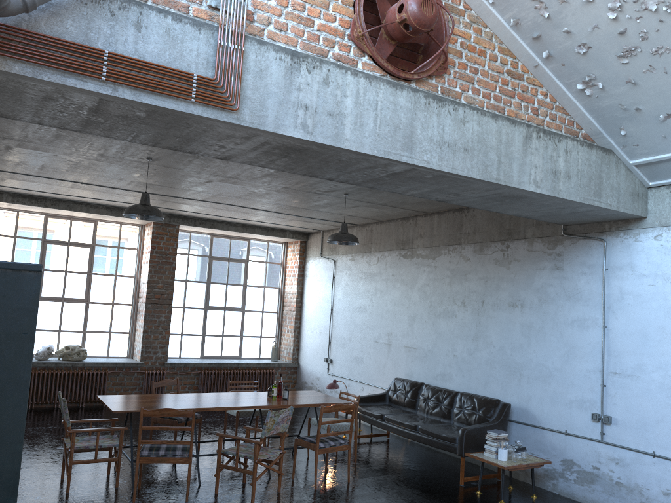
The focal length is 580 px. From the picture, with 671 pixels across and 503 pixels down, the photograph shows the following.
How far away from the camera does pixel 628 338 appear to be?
22.2 feet

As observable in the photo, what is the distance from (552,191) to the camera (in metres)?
5.87

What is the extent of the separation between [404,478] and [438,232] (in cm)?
404

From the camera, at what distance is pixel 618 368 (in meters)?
6.82

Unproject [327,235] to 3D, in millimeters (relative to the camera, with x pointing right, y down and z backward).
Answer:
(-184, -360, -13025)

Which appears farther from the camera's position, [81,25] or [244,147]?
[244,147]

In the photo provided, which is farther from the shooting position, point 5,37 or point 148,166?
point 148,166

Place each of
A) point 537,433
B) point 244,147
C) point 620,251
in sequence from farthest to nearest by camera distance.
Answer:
point 537,433, point 620,251, point 244,147

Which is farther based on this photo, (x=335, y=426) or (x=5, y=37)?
(x=335, y=426)

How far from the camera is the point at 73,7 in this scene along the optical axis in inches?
142

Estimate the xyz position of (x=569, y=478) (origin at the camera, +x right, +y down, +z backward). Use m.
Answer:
(2.91, 2.83, -7.23)

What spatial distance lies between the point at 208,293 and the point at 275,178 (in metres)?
6.03

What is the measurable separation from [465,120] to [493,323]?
13.5 ft

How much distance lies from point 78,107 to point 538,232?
20.1 feet

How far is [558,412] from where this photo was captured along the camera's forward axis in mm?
7450

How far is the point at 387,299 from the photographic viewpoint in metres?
10.8

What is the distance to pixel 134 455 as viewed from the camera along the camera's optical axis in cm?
790

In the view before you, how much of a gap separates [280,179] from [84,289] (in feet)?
20.2

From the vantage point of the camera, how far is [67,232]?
11.9 meters

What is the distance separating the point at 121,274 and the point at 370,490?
771cm

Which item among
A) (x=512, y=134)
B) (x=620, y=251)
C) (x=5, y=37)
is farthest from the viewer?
(x=620, y=251)

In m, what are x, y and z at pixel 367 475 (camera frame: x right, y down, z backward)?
(0.43, 2.95, -7.65)

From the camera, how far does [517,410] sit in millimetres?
8004
